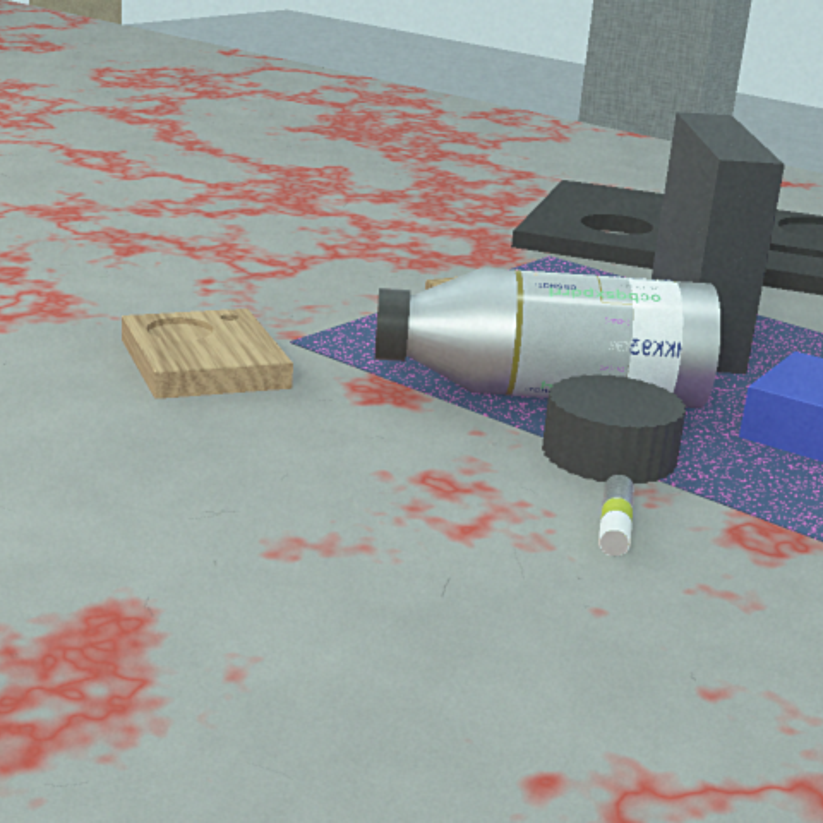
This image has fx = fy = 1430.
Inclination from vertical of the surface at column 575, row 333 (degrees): 23
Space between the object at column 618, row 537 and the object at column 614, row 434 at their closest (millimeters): 11
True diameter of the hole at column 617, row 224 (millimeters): 42
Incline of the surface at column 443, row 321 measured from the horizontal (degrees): 65
